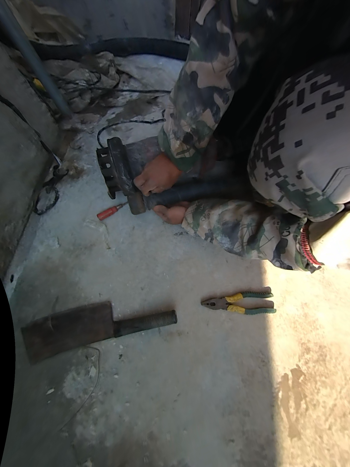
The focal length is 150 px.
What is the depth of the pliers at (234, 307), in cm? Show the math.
Opposite edges: (205, 307), (272, 307)
Physical size parallel to the image plane ≈ 18.1 cm
Size in the image = 272 − 205 = 67 px
Distance from the camera = focal length × physical size ÷ size in the image = 150 × 18.1 ÷ 67 = 40.5 cm
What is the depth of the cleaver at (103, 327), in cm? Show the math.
Opposite edges: (26, 352), (174, 309)
Physical size parallel to the image plane ≈ 39.5 cm
Size in the image = √((174 − 26)² + (352 − 309)²) = 154 px
Distance from the camera = focal length × physical size ÷ size in the image = 150 × 39.5 ÷ 154 = 38.5 cm
